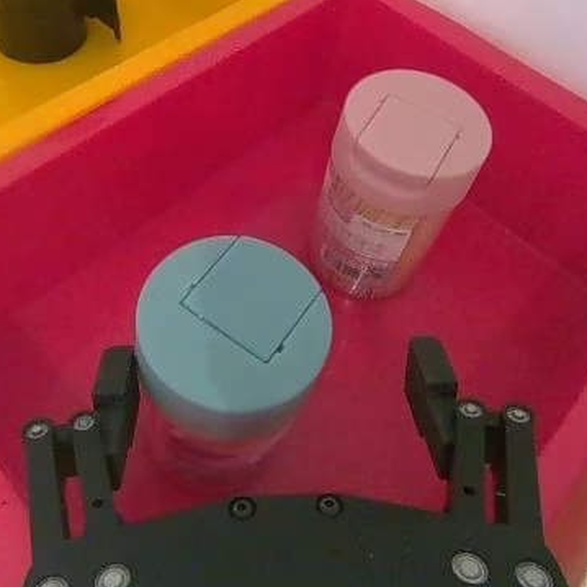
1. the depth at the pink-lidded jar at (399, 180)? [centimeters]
19.9 centimeters
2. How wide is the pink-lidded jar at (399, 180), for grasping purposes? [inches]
1.8 inches
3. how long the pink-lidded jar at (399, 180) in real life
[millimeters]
88 millimeters
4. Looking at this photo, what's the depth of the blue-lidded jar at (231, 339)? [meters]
0.150 meters
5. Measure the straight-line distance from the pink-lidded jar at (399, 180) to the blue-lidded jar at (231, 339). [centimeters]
8.1 centimeters
